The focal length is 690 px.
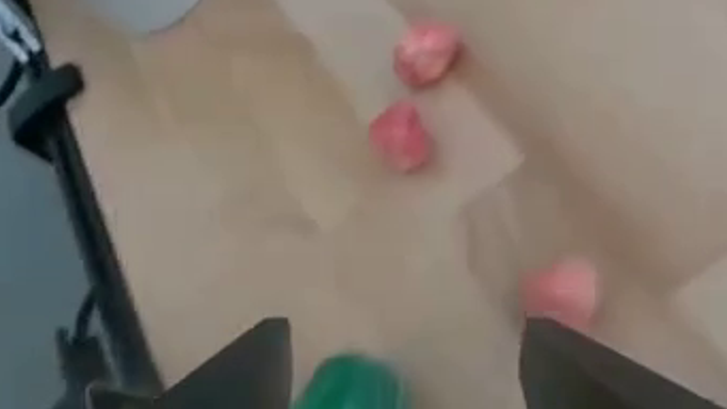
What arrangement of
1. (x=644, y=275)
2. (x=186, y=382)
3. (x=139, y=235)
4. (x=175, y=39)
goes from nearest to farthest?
(x=186, y=382), (x=644, y=275), (x=139, y=235), (x=175, y=39)

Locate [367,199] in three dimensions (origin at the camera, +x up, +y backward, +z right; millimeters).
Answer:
(2, -314, 2)

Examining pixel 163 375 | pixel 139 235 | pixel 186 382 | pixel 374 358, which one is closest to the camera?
pixel 186 382

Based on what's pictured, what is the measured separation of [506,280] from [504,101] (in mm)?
82

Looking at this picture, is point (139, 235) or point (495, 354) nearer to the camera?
point (495, 354)

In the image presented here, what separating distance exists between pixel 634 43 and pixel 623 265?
0.096 m

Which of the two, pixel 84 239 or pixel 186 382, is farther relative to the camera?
pixel 84 239

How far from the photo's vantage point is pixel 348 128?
334 mm

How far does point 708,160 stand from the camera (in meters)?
0.257

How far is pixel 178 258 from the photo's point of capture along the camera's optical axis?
1.146 feet

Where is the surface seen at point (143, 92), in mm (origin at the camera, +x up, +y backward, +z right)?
(67, -410, -131)

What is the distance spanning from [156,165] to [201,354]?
0.118m

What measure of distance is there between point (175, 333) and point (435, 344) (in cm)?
13.3

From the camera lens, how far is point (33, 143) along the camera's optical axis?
17.61 inches

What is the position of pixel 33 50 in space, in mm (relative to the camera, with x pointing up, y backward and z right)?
(106, -471, -228)

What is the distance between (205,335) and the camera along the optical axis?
32.3 cm

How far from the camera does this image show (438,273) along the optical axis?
285mm

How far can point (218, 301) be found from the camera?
1.076 ft

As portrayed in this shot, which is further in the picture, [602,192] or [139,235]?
[139,235]

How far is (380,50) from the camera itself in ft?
1.131

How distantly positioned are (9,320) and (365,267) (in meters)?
1.544

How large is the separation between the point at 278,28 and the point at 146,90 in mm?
92

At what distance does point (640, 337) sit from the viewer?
0.797ft
